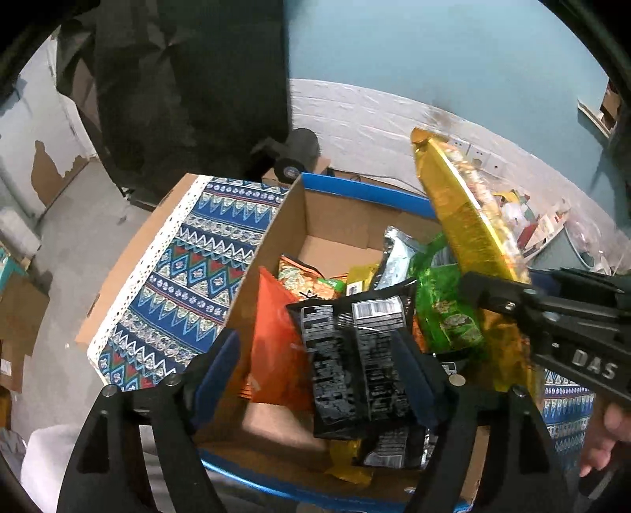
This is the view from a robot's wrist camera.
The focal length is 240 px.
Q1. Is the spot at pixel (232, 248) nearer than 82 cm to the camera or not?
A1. yes

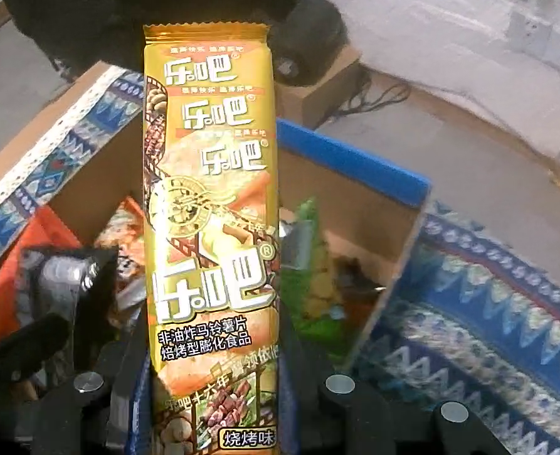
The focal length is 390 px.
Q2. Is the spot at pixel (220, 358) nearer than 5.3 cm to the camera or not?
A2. no

